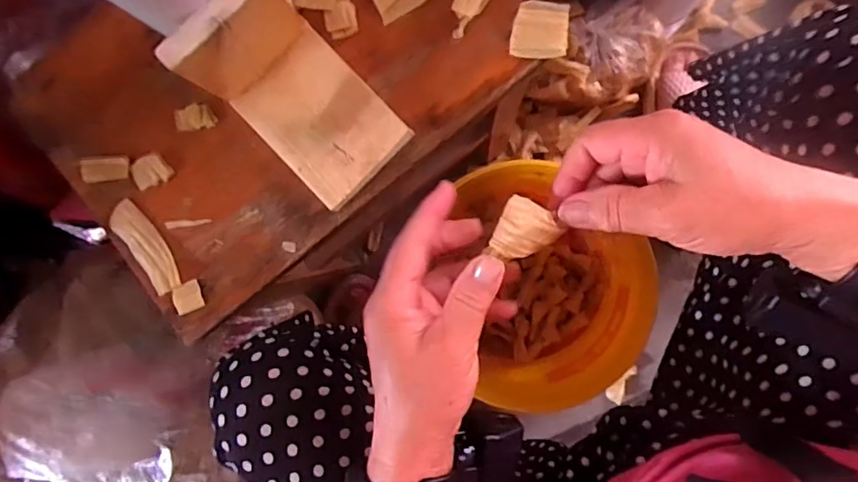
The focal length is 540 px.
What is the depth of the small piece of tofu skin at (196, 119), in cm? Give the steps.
Opposite edges: (175, 125), (217, 117)
Real span ≈ 3.1 cm
Apparent span = √((217 - 175)² + (125 - 117)²) = 43 px
Distance = focal length × real span / apparent span = 540 × 3.1 / 43 = 38.9 cm
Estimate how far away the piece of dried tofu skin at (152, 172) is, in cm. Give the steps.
Opposite edges: (133, 181), (170, 166)
Real span ≈ 2.9 cm
Apparent span = √((170 - 133)² + (181 - 166)²) = 40 px
Distance = focal length × real span / apparent span = 540 × 2.9 / 40 = 39.1 cm
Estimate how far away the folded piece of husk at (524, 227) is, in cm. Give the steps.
Opposite edges: (532, 200), (504, 260)
Real span ≈ 3.6 cm
Apparent span = √((532 - 504)² + (260 - 200)²) = 66 px
Distance = focal length × real span / apparent span = 540 × 3.6 / 66 = 29.5 cm
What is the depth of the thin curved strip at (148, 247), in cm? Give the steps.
Opposite edges: (116, 205), (177, 287)
Real span ≈ 7.4 cm
Apparent span = √((177 - 116)² + (287 - 205)²) = 102 px
Distance = focal length × real span / apparent span = 540 × 7.4 / 102 = 39.2 cm
